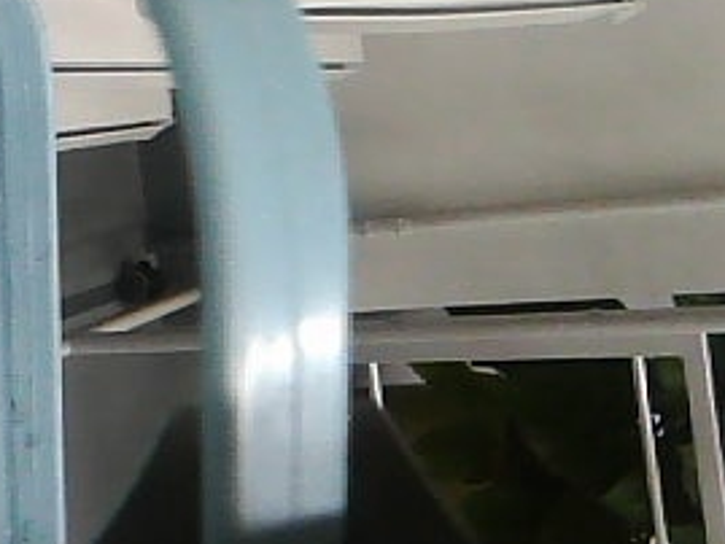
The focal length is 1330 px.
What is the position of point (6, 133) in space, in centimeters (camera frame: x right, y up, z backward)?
(-8.7, 3.4, -31.9)

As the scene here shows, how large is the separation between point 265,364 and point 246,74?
0.020 meters

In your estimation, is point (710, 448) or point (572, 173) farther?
point (572, 173)

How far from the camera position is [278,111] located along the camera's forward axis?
0.092 meters

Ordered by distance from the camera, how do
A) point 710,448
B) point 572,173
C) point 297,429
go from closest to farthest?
1. point 297,429
2. point 710,448
3. point 572,173

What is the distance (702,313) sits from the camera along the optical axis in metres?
1.183

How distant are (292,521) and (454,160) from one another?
4.682 feet

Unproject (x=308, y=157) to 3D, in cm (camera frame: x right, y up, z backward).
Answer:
(-0.4, 0.8, -9.3)

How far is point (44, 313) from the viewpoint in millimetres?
324

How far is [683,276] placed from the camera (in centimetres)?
142.8

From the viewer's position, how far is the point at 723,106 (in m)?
1.385

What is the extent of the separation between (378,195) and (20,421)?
4.057ft

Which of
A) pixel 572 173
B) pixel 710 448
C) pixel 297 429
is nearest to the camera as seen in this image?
pixel 297 429

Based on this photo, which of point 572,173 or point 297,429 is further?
point 572,173

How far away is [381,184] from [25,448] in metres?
1.234

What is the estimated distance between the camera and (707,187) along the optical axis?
1.412m

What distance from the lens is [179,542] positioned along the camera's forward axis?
3.95 inches

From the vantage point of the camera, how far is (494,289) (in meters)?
1.511

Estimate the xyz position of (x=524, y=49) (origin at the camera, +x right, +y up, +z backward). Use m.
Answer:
(0.175, 0.242, -1.443)

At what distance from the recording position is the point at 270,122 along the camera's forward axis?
3.61 inches

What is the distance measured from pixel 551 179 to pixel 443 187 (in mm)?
125

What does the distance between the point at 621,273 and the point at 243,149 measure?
1.392 meters
